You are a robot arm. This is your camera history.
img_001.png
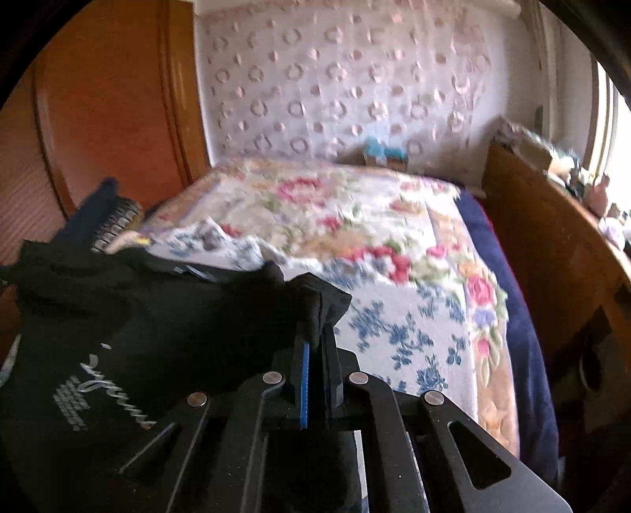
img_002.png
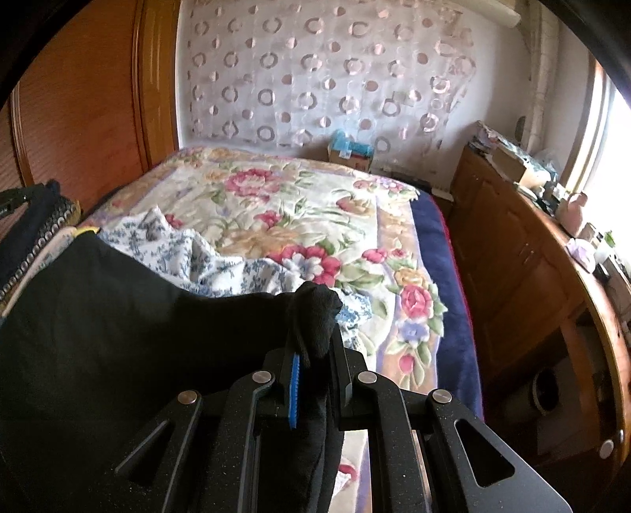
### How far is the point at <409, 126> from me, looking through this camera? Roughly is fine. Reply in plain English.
About 144 cm from the camera.

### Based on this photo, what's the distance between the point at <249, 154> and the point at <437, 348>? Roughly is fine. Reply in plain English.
It's about 120 cm.

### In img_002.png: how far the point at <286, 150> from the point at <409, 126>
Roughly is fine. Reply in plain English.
It comes to 93 cm.

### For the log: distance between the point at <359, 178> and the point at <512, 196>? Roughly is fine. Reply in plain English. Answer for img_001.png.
Close to 103 cm.

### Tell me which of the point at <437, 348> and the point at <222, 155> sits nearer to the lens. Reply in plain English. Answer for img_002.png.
Going with the point at <437, 348>.

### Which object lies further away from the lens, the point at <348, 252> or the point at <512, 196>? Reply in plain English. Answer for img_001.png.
The point at <512, 196> is further away.

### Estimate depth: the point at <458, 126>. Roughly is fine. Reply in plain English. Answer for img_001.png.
About 132 cm.

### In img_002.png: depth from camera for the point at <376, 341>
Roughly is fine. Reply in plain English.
The point at <376, 341> sits about 52 cm away.

